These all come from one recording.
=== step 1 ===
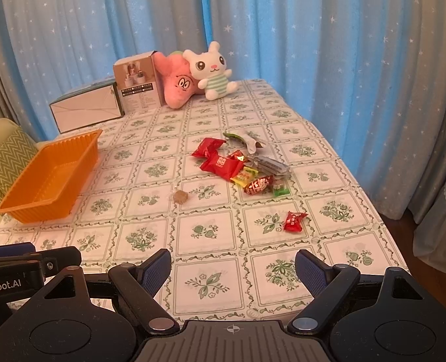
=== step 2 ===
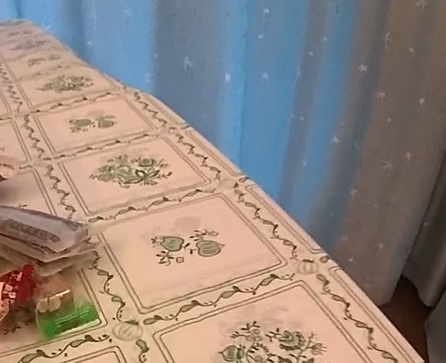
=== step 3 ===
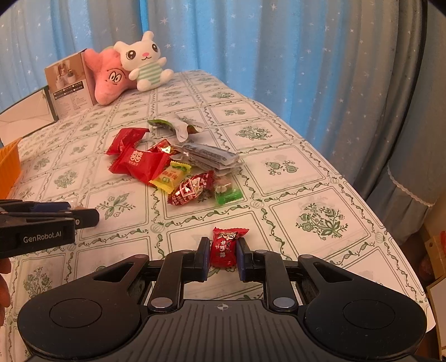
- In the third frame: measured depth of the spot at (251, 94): 83.6 cm
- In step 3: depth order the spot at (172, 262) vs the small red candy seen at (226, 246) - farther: The small red candy seen at (226, 246)
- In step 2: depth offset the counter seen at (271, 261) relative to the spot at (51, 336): 5.9 cm
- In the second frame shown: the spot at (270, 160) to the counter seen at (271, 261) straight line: 86.6 cm
